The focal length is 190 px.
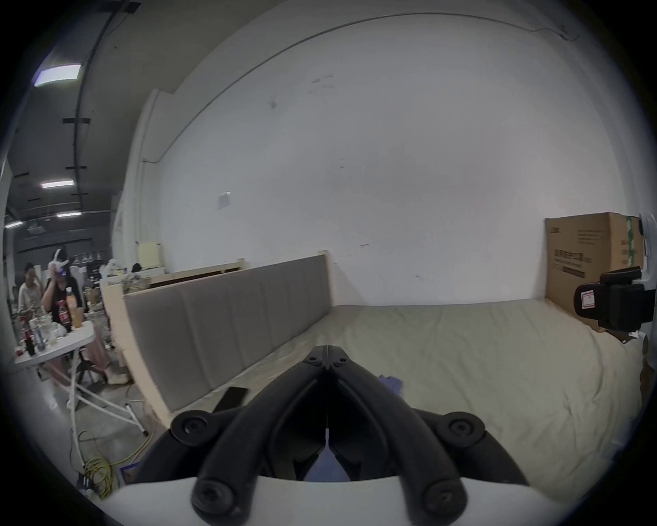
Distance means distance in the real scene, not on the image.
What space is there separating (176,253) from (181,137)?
1893 mm

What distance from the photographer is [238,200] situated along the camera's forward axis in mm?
1634

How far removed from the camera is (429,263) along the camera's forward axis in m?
1.066

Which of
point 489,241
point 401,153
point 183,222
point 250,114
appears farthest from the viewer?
point 183,222

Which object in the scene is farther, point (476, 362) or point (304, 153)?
point (304, 153)

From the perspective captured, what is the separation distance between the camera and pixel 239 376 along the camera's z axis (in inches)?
21.82

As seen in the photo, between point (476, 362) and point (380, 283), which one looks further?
point (380, 283)

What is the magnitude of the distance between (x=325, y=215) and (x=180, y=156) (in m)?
2.695

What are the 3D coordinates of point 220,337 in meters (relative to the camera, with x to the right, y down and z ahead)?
(-0.344, 0.234, 0.530)

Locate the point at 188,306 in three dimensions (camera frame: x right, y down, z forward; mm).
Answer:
(-395, 120, 447)

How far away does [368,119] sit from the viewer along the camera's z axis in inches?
42.35

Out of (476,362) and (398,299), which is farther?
(398,299)

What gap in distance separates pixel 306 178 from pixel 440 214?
940 mm

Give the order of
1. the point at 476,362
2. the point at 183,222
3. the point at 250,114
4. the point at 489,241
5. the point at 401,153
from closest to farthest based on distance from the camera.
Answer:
the point at 476,362 < the point at 489,241 < the point at 401,153 < the point at 250,114 < the point at 183,222

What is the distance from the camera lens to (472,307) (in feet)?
2.883

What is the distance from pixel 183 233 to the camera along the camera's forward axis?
2158 millimetres

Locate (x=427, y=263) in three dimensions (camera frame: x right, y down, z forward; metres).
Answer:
(0.592, -0.002, 1.073)

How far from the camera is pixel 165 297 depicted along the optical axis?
38.7cm

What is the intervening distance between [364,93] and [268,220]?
4.129ft

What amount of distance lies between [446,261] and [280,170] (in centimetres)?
136.9

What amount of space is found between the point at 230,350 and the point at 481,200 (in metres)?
1.428

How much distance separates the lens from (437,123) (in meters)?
0.894

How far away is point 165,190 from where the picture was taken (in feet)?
7.788
